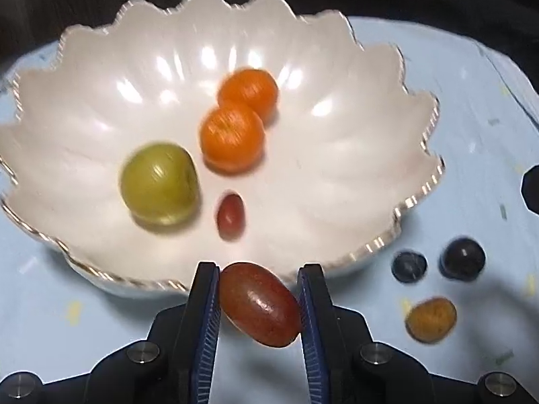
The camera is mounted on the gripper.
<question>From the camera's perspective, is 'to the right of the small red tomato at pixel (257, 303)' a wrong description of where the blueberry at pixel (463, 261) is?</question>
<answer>no</answer>
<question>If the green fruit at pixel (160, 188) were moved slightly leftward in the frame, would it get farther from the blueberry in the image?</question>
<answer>yes</answer>
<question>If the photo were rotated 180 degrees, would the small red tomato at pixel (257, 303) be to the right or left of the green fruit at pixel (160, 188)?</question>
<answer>left</answer>
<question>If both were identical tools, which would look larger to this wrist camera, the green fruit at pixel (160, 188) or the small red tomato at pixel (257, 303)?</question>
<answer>the small red tomato</answer>
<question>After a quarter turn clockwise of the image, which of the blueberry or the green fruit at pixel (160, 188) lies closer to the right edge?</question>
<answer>the green fruit</answer>
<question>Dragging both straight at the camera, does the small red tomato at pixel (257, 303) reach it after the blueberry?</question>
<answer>no</answer>
